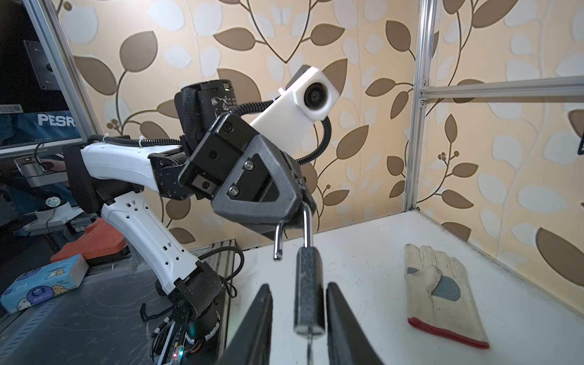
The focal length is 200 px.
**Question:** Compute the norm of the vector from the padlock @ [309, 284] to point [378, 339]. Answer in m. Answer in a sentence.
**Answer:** Taking depth into account, the padlock @ [309, 284] and point [378, 339] are 0.446 meters apart.

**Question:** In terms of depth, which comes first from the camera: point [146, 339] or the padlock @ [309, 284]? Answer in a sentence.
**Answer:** Of point [146, 339] and the padlock @ [309, 284], the shallower in depth is the padlock @ [309, 284].

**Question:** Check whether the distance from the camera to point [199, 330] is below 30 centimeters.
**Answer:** no

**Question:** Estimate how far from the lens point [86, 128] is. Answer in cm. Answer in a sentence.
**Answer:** The estimated depth of point [86, 128] from the camera is 54.4 centimeters.

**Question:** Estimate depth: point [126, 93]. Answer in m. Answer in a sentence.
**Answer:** In this image, the depth of point [126, 93] is roughly 0.559 meters.

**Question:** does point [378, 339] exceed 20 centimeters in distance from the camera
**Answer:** yes

